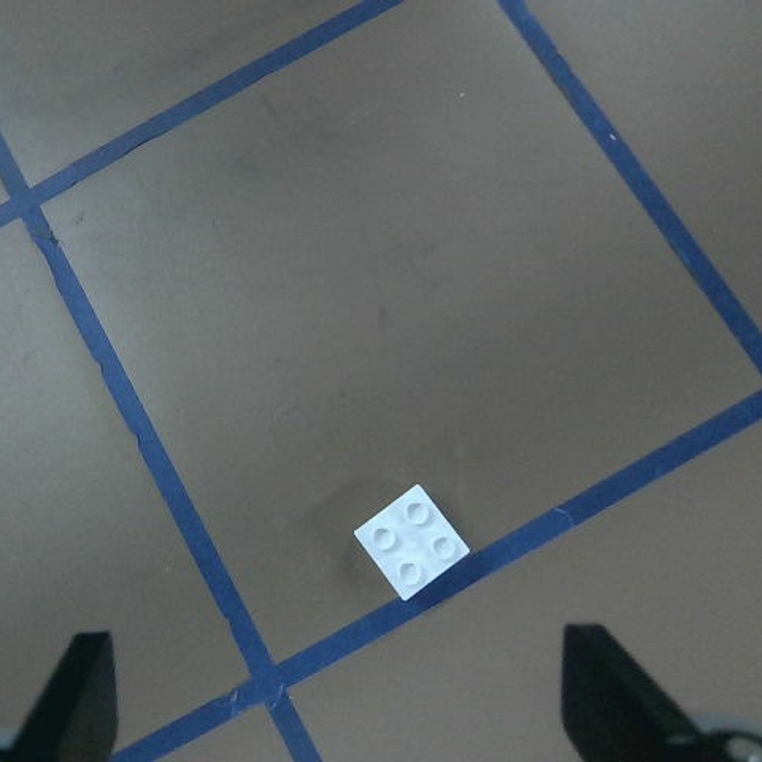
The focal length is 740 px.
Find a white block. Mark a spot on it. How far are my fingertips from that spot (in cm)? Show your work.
Where the fingertips would meet: at (333, 646), depth ~ 16.0 cm
White block: at (408, 538), depth ~ 28.1 cm
Forward = object depth - fingertip depth = 28.1 - 16.0 = 12.1 cm
Right of the fingertips ~ 3.7 cm
Down from the fingertips ~ 0.2 cm
Total distance = sqrt(forward**2 + right**2 + down**2) = sqrt(12.1**2 + 3.7**2 + 0.2**2) = 12.7 cm
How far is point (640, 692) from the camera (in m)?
0.118
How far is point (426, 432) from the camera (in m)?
0.306
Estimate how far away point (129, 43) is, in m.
0.350
